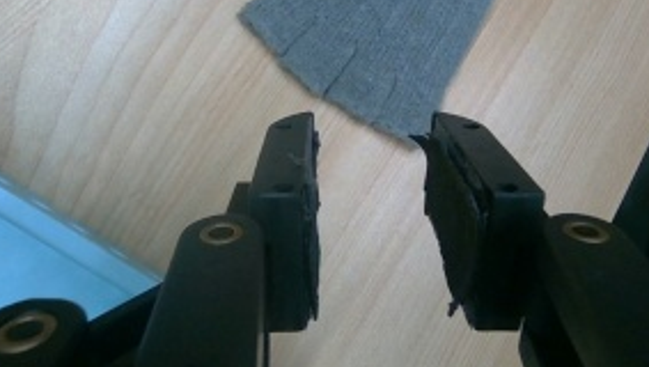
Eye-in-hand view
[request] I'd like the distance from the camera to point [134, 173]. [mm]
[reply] The camera is 198 millimetres from point [134, 173].
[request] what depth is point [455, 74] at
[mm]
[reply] Its depth is about 229 millimetres.
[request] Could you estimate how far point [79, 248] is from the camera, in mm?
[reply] Close to 116 millimetres.
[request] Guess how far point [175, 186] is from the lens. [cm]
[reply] Approximately 20 centimetres.
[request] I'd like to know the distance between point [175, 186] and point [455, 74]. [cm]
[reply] Somewhere around 13 centimetres.
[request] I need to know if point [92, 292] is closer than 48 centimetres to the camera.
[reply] Yes.
